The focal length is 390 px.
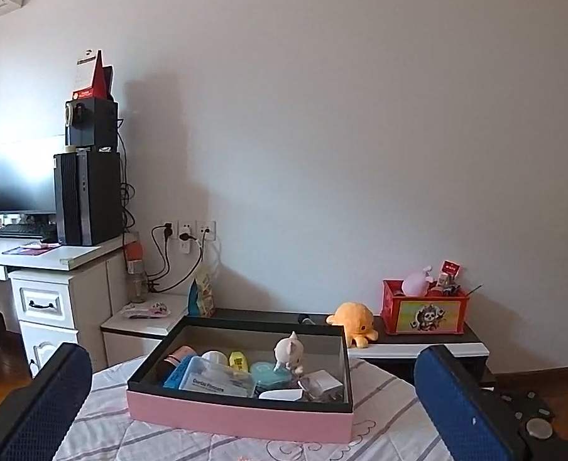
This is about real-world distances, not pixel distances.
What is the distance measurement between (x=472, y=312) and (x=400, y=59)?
116.4cm

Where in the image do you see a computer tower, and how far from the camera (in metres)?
(88,198), 1.327 metres

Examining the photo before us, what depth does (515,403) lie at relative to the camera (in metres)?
1.471

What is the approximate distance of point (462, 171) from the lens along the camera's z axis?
154.1 centimetres

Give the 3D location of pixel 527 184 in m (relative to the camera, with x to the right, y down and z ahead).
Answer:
(1.124, -0.211, 1.521)

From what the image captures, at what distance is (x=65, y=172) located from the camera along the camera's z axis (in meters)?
1.298

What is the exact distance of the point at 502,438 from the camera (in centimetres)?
7.0

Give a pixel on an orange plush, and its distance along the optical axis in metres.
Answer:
(352, 315), 1.366 metres

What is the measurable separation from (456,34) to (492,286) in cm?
114.8

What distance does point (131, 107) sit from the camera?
1.605 metres

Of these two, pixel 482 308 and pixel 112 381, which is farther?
pixel 482 308

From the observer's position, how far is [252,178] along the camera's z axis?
160.7 centimetres

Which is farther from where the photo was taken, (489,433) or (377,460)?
(377,460)

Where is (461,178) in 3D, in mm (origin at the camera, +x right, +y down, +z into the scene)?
(770, -224, 1544)

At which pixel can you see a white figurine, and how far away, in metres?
[289, 352], 0.511 metres

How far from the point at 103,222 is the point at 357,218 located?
1.043 meters

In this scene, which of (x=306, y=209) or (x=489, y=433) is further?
(x=306, y=209)

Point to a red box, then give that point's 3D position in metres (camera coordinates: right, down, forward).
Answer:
(425, 308), at (0.549, 0.295, 1.410)

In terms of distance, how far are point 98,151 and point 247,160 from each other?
2.009 ft

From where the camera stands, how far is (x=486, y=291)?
1.597 m

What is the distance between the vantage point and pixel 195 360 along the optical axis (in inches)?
18.40
